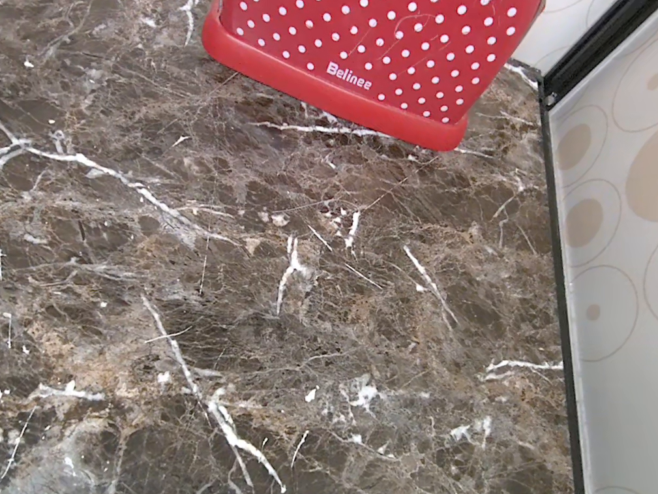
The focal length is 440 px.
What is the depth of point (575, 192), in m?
0.566
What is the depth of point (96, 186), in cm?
35.6
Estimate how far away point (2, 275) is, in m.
0.313
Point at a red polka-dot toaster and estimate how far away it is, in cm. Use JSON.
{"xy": [379, 4], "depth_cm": 34.7}
